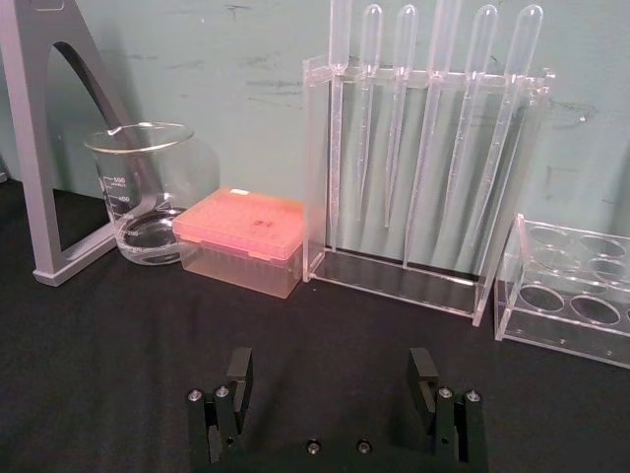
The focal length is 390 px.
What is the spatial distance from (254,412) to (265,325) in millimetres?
77

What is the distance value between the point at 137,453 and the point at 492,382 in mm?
227

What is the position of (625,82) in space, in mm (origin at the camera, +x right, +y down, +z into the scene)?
(208, -103, 256)

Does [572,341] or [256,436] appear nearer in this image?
[256,436]

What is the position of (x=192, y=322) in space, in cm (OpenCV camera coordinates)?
(-9.6, 6.9, 30.9)

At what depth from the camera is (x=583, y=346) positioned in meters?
0.277

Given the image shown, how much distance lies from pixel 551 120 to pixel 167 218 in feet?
1.069

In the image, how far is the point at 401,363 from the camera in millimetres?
275

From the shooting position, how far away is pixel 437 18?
0.273 meters

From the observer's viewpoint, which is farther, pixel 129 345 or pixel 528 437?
pixel 129 345

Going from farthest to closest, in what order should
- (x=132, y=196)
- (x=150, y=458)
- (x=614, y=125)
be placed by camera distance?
1. (x=132, y=196)
2. (x=614, y=125)
3. (x=150, y=458)

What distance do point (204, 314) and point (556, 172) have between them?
30.1cm

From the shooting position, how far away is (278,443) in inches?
8.82

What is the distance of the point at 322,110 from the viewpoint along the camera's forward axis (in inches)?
12.74

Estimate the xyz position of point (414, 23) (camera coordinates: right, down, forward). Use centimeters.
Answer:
(7.4, -15.4, 27.6)

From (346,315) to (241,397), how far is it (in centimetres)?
18.4

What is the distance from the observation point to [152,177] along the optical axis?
13.08 inches

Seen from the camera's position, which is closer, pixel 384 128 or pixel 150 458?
pixel 150 458

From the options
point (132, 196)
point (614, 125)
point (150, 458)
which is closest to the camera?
point (150, 458)

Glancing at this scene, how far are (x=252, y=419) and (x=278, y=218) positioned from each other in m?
0.172

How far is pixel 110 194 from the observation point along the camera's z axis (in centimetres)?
34.0

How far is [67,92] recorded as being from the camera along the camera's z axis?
0.441 m

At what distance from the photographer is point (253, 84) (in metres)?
0.355
